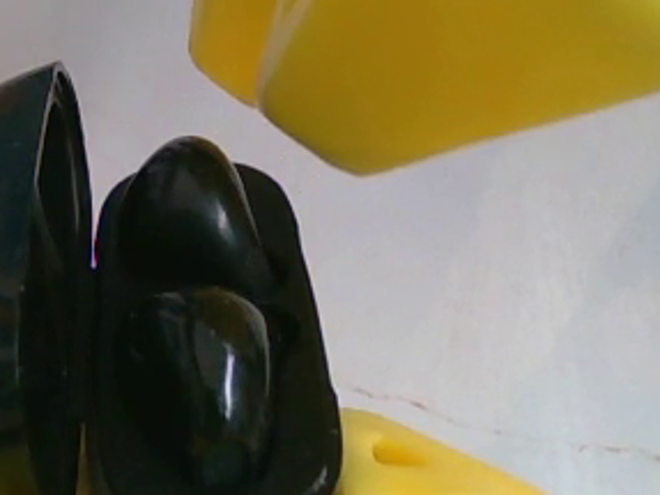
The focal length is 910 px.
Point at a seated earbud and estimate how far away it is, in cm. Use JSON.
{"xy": [192, 344], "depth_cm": 7.7}
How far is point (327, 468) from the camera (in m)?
0.076
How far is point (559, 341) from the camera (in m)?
0.288
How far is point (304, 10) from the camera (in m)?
0.078
